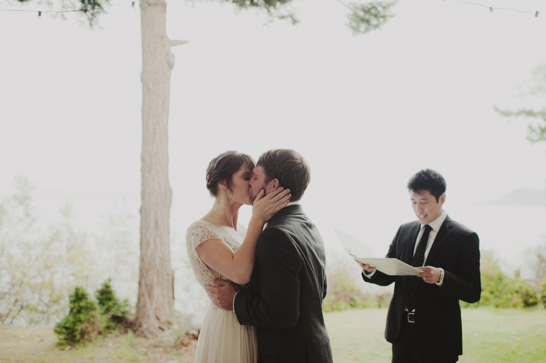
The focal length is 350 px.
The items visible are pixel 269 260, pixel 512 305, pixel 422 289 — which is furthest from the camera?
pixel 512 305

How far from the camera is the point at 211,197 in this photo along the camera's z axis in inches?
76.0

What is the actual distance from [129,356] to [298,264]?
3306 mm

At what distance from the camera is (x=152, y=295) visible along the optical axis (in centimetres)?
414

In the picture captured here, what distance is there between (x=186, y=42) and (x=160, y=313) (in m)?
3.35

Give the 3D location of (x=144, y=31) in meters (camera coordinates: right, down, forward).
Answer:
(-1.53, -1.79, 4.14)

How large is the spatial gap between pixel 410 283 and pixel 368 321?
107 inches

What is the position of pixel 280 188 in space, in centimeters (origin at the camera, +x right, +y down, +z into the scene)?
(3, 3, 152)

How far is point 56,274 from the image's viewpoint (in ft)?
13.9

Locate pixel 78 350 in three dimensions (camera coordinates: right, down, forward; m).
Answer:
(-2.09, 1.81, 3.73)

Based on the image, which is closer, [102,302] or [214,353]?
[214,353]

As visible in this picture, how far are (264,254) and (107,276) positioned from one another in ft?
12.7

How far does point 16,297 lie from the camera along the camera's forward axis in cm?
407

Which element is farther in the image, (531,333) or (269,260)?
(531,333)

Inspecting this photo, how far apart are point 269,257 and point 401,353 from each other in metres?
1.25

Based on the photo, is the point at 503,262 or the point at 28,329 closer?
the point at 28,329

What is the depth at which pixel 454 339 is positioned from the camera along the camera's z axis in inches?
76.5

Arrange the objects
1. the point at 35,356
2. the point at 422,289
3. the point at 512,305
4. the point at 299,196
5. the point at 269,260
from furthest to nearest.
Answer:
the point at 512,305
the point at 35,356
the point at 422,289
the point at 299,196
the point at 269,260

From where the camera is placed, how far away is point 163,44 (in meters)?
4.20

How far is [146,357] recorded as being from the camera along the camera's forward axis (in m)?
3.78

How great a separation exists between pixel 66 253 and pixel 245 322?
381 cm

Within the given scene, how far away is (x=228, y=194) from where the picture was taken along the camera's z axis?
6.07 feet

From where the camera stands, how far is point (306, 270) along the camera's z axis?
1435 mm
